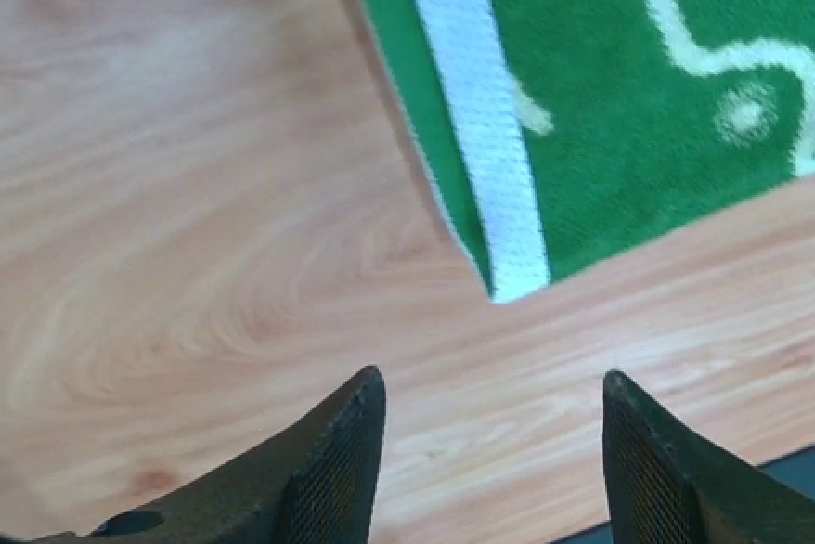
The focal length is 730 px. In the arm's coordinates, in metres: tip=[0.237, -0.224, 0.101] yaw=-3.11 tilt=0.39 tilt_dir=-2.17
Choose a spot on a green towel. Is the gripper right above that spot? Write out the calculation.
Green towel: pixel (730, 13)
Going straight down, the gripper lands at: (424, 202)
Gap right in the picture ≈ 0.084 m
Gap up in the picture ≈ 0.056 m
Picture right, in the arm's axes = (cos(yaw), sin(yaw)) = (cos(-3.11), sin(-3.11)) = (-1.000, -0.032)
Picture up, in the arm's axes = (-sin(yaw), cos(yaw)) = (0.032, -1.000)
Move = gap right × picture right + gap up × picture up = 0.084 × (-1.000, -0.032) + 0.056 × (0.032, -1.000) = (-0.082, -0.059) m
New position = tip + move = (0.237, -0.224) + (-0.082, -0.059) = (0.155, -0.283) m
Distance to move = √((-0.082)² + (-0.059)²) = 0.101 m
Lined up (within 0.02 m)? 0.101 ≥ 0.02, so no
